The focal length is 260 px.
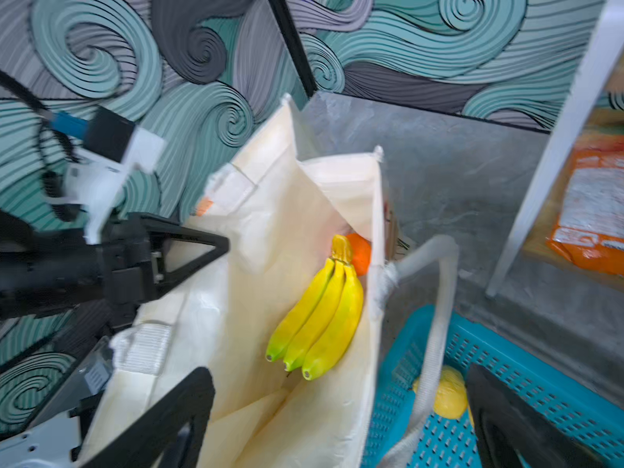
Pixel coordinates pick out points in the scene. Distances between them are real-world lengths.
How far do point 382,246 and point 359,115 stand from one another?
56.7 centimetres

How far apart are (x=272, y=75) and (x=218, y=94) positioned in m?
0.167

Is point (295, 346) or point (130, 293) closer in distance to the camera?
point (130, 293)

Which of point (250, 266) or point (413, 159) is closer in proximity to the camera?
point (250, 266)

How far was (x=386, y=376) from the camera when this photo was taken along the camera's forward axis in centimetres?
28.9

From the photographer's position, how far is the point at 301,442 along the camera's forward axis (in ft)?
0.789

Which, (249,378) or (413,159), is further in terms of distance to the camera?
(413,159)

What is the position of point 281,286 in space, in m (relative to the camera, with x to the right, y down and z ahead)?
(-0.041, 0.069, 0.380)

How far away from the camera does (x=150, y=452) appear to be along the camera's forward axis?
2.62 inches

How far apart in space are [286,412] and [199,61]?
643mm

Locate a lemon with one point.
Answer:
(444,395)

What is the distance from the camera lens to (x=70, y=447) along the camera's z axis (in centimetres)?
32.6

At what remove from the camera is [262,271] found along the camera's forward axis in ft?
1.128

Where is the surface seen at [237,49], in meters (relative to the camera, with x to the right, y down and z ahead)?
(-0.171, -0.405, 0.632)

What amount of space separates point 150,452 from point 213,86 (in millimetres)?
695

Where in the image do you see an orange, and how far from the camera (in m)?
[358, 252], 0.399 m

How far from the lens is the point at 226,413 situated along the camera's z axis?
286 millimetres

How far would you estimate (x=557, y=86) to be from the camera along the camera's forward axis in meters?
0.416

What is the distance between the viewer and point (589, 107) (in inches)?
4.68
